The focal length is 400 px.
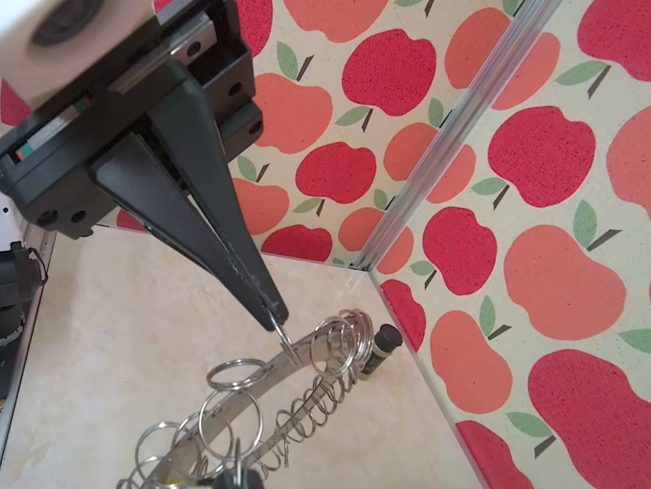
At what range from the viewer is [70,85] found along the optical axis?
12.2 cm

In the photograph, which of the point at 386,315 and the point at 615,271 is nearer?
the point at 615,271

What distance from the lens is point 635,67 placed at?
70.0cm

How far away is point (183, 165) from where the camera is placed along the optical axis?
0.125 metres

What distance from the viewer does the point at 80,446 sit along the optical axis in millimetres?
417

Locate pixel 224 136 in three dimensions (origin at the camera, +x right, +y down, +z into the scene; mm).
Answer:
(-46, -45, 175)

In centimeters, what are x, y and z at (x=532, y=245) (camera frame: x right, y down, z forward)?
(33.3, 0.6, 77.1)

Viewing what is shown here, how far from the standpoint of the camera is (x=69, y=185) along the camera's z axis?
121 millimetres

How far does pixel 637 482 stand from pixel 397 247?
1.838 feet

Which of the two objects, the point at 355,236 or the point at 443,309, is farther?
the point at 355,236

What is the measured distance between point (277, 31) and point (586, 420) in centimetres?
72.2

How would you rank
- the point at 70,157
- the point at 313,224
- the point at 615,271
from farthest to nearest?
the point at 313,224
the point at 615,271
the point at 70,157

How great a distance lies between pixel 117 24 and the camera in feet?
0.261

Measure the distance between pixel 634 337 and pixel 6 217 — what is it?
806 mm

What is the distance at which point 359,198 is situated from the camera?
3.169 feet

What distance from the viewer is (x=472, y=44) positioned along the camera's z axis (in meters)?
0.829

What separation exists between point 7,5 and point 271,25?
68.1 cm

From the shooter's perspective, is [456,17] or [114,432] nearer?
[114,432]

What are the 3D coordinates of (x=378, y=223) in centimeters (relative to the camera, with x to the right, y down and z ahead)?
(11.6, -4.5, 103.9)

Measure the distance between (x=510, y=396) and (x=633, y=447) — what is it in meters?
0.163

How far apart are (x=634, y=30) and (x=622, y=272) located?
332mm

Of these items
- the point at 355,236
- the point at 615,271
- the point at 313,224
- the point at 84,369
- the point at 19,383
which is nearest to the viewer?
the point at 19,383

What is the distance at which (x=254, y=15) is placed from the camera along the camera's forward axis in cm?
64.7
